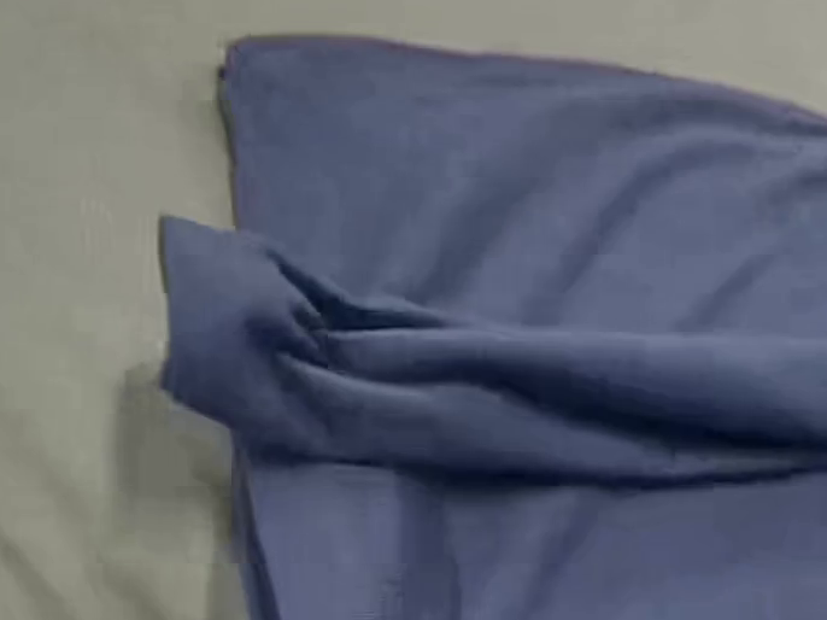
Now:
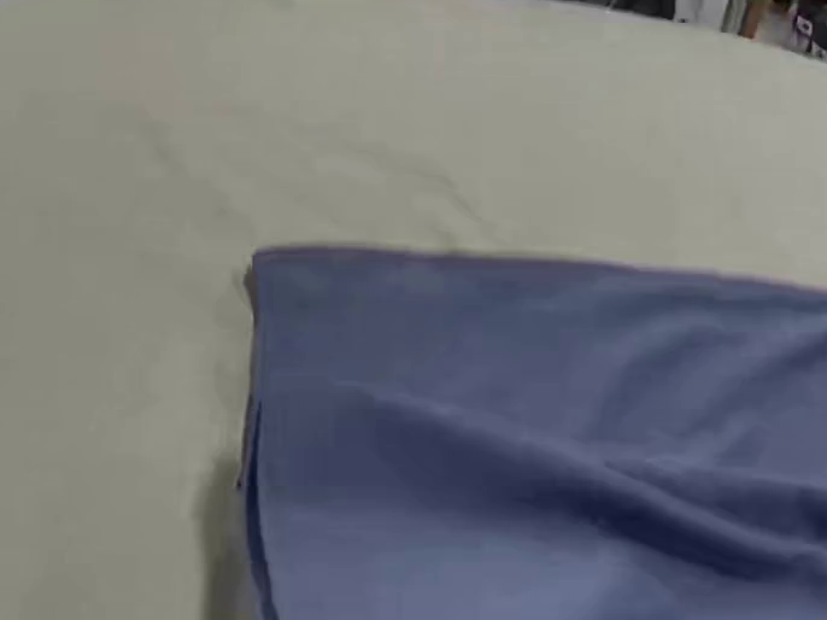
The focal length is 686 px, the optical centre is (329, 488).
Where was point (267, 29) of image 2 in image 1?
out of view
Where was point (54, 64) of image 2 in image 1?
out of view
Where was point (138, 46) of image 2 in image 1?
out of view
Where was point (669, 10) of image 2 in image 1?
out of view
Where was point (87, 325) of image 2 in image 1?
out of view
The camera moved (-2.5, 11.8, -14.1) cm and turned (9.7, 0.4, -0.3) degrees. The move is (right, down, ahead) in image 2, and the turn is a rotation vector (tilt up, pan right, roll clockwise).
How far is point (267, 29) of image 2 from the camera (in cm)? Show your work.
Match in image 1: out of view, so can't triangulate
Depth ≈ 55.1 cm
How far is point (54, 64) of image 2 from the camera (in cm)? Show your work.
Match in image 1: out of view, so can't triangulate
Depth ≈ 48.8 cm
